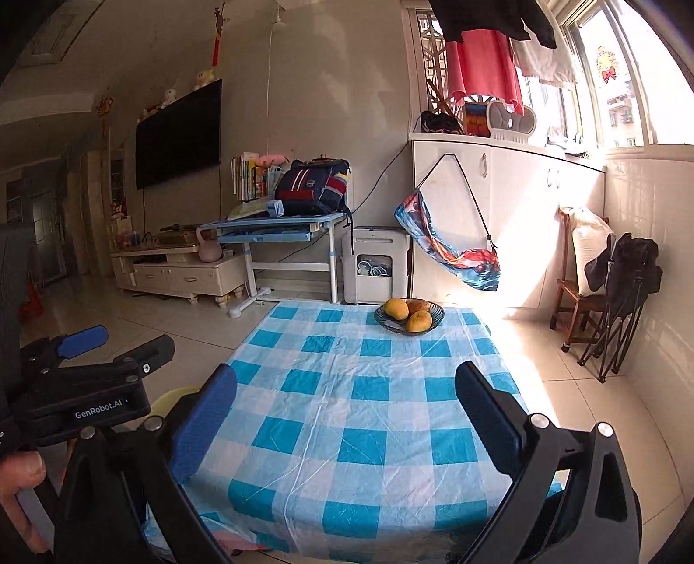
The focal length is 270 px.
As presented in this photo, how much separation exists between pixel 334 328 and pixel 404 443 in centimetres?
31.2

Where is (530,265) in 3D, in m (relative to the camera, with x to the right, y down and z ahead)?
(1.004, -0.100, 1.226)

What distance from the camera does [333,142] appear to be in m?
1.518

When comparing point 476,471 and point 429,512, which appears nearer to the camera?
point 429,512

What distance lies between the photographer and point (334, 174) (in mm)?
1271

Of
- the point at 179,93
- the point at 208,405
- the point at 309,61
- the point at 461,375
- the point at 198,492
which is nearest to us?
the point at 208,405

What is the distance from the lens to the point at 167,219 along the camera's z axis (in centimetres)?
204.4

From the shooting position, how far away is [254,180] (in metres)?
1.567

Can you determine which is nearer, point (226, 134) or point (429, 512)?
point (429, 512)

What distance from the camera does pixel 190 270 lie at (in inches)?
64.30

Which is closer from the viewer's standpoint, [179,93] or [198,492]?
[198,492]

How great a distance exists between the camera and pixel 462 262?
1.276 m

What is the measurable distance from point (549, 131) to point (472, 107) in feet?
2.005

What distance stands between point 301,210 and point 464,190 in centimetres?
80.8

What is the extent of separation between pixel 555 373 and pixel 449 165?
111.4 cm

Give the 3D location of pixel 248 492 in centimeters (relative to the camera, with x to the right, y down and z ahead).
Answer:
(-10.6, 22.4, 20.8)

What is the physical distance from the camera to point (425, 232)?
128.6 centimetres

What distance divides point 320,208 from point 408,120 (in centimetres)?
80.6

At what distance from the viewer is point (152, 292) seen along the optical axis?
1.849 metres

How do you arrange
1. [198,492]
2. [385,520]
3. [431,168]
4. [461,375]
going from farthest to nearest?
[431,168] → [198,492] → [385,520] → [461,375]

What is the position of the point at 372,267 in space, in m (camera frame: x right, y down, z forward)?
(0.142, -0.078, 1.494)

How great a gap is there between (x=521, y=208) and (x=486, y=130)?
619 mm

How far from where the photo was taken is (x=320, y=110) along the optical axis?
145.4 centimetres
